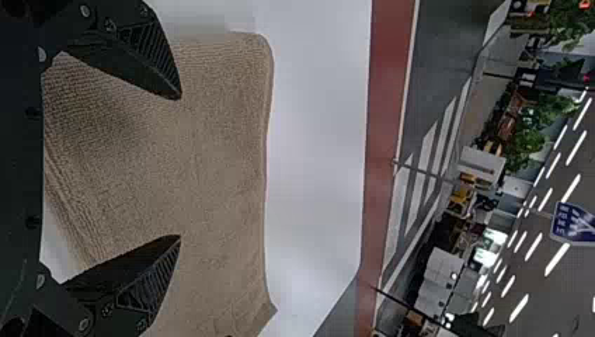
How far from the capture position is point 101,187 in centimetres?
22.0

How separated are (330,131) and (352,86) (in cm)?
7.8

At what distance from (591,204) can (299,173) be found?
26.117ft

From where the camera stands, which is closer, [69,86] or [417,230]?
[69,86]

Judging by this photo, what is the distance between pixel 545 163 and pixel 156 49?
1012.9cm

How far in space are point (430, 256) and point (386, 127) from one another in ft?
18.604

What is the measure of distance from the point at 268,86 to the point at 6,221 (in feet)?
0.830

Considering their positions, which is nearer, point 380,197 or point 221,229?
point 221,229

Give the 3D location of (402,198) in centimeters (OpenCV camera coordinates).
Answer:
(147.8, 44.6, 430.1)

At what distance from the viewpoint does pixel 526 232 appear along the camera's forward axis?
7.796 m

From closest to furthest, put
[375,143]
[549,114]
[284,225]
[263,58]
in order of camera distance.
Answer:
[263,58] < [284,225] < [375,143] < [549,114]

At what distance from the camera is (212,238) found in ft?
1.092

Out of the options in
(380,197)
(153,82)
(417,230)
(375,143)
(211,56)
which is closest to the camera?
(153,82)

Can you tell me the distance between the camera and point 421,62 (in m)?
3.140

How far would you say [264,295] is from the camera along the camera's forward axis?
46.2 cm

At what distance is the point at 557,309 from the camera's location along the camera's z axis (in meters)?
5.129

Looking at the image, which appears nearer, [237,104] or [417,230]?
[237,104]

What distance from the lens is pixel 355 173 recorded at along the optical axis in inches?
23.29

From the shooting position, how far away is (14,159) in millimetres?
91

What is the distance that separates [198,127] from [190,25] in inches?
3.25

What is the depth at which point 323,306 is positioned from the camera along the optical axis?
713 mm

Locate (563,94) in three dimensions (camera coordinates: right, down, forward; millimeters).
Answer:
(6523, -1779, 7383)

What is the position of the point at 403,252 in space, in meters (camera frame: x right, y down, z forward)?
(1.991, 1.598, 5.705)
